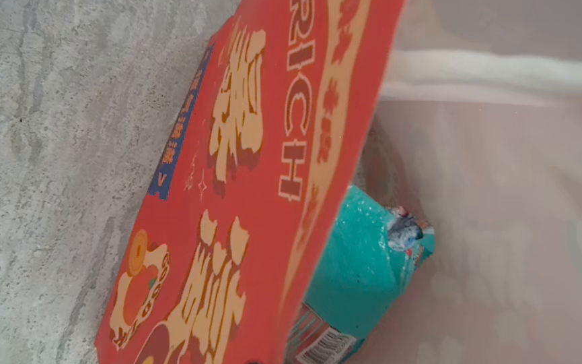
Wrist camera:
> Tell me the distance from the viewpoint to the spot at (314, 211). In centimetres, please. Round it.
The spot at (314, 211) sits about 8 cm away.
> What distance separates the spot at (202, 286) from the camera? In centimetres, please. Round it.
The camera is 13 cm from the spot at (202, 286).
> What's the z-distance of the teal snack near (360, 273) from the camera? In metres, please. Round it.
The camera is 0.23 m from the teal snack near (360, 273).
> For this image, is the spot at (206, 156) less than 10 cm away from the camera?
no
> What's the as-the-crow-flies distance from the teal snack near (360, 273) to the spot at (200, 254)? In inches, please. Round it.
Just about 4 in.
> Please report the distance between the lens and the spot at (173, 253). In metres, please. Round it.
0.17 m from the camera.
